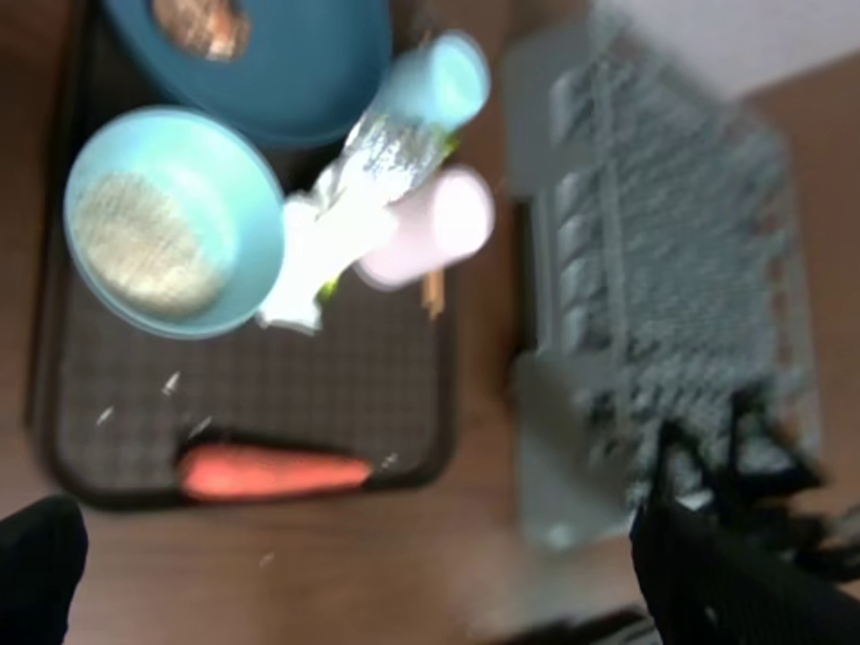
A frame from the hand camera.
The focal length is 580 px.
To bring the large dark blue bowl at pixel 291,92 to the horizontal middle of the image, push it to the right.
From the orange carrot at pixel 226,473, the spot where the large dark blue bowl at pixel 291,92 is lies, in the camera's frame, 0.026 m right, 0.246 m up and 0.081 m forward.
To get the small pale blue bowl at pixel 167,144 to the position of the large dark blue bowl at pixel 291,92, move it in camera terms 0.057 m right, 0.063 m up and 0.087 m forward.
